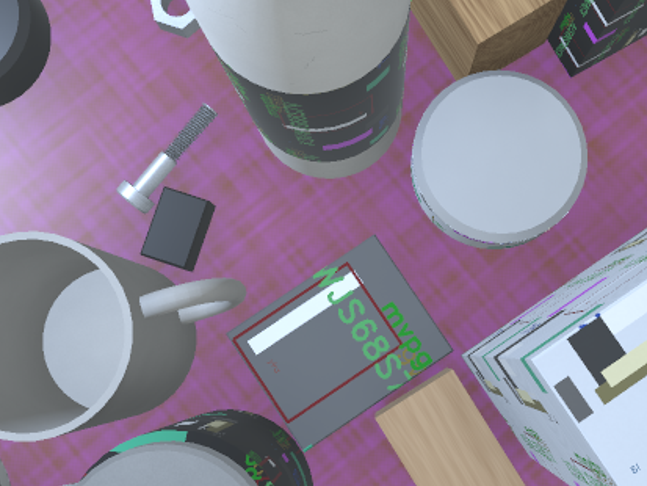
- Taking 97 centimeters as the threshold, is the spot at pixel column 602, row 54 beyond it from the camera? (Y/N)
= N
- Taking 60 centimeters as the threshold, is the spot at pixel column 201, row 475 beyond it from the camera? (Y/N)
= N
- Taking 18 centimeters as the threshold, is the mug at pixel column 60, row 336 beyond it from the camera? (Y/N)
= Y
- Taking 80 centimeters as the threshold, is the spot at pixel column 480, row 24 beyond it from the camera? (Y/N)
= N
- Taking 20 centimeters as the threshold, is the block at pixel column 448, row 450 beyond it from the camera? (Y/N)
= Y
